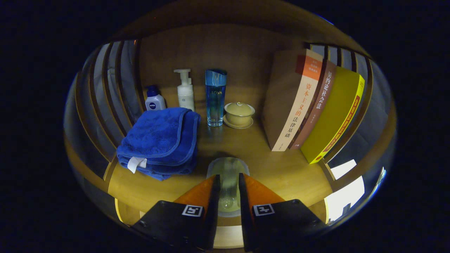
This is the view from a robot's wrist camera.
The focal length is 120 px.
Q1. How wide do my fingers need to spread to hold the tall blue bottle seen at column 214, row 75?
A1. 0.046 metres

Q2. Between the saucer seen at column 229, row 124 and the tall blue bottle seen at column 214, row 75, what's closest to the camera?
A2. the tall blue bottle

